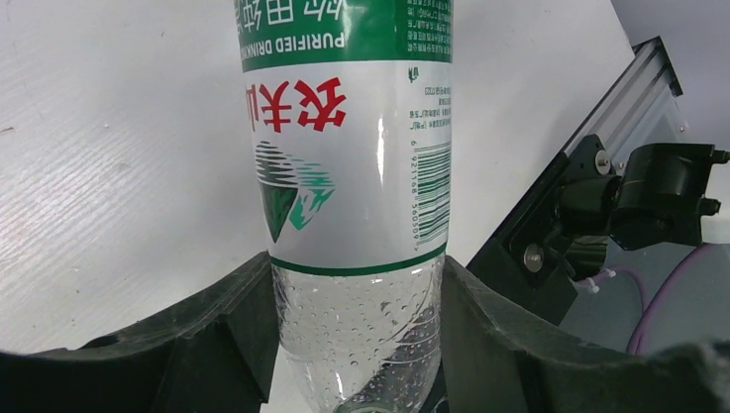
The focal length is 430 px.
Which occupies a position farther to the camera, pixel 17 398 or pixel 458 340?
pixel 458 340

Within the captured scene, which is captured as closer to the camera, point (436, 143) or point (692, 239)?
point (436, 143)

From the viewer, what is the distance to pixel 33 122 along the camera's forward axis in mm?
257

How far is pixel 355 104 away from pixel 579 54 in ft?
1.661

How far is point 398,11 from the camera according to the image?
99 millimetres

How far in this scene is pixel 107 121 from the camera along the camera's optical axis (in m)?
0.275

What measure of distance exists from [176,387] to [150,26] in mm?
289

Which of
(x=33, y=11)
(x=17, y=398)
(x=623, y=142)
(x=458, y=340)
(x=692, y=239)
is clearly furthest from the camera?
(x=623, y=142)

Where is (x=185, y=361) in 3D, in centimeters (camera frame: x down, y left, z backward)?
(2.6, 3.0, -7.1)

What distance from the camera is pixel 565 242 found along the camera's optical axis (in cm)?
47.7

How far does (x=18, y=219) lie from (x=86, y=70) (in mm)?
98

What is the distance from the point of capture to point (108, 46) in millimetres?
277

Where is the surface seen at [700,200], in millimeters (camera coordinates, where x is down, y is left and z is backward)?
(-5, -274, -341)

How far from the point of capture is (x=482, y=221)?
16.75 inches

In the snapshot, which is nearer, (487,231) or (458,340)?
(458,340)

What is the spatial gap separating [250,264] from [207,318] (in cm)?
4.0

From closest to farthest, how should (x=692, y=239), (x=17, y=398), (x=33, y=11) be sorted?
(x=17, y=398), (x=33, y=11), (x=692, y=239)

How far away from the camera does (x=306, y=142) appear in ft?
0.348

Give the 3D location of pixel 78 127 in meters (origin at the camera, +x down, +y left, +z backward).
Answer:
(-0.049, 0.177, -0.267)

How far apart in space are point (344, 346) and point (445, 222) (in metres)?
0.047

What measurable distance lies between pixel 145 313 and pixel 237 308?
0.732 ft

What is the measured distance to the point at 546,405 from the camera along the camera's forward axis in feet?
0.168

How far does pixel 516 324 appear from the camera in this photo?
0.273 feet
